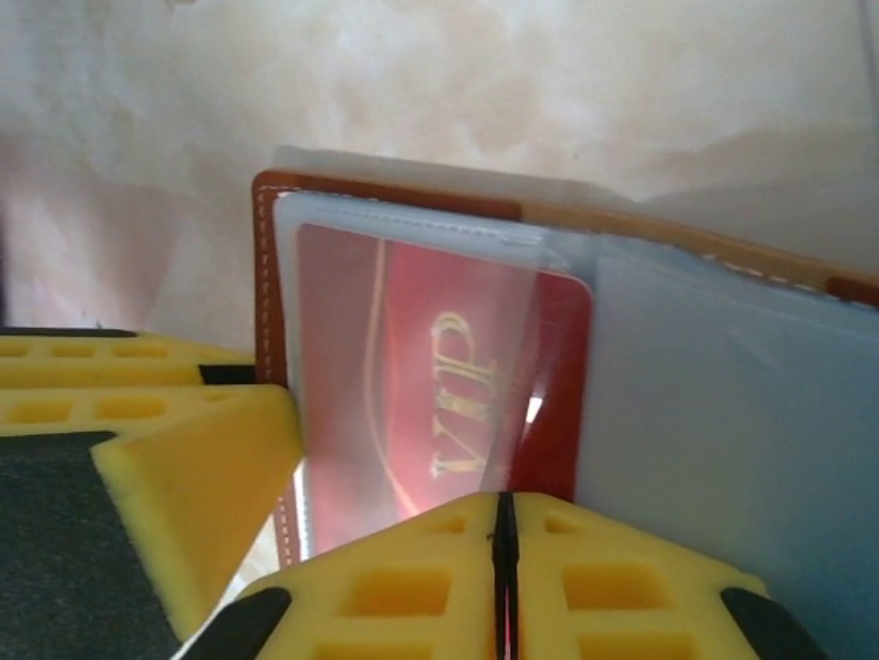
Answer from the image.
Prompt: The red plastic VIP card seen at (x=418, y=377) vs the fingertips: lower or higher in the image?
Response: higher

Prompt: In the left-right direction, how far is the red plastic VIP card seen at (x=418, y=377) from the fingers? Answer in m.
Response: 0.015m left

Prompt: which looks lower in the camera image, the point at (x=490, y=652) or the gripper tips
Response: the point at (x=490, y=652)

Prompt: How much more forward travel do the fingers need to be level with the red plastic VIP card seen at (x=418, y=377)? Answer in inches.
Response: 0.6in

